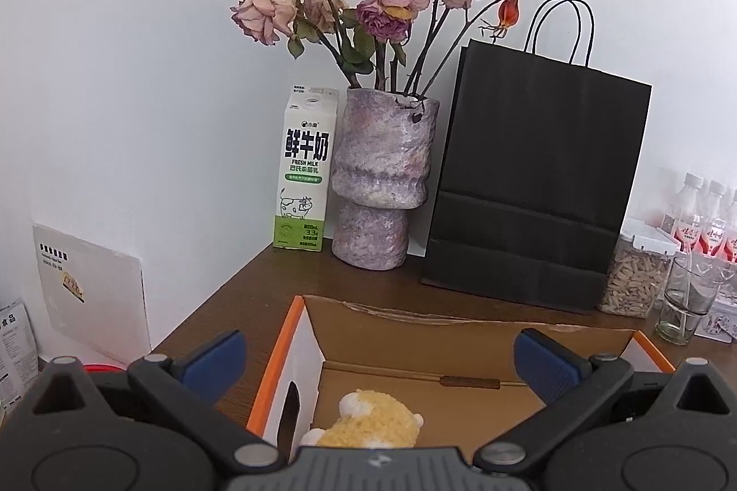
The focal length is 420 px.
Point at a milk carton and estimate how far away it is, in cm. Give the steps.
Position in the image: (310, 116)
Endpoints: (295, 248), (314, 87)
Span in pixels = sqrt((314 - 295)^2 + (248 - 87)^2) = 162 px
Physical span: about 23.6 cm
Distance = focal length * physical span / span in pixels = 420 * 23.6 / 162 = 61.2 cm
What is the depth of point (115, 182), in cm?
76.1
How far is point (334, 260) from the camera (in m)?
0.610
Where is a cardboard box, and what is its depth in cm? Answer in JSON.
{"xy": [448, 368], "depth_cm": 37.3}
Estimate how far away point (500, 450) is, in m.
0.060
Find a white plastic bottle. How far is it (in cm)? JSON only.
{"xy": [683, 219], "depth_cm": 55.0}
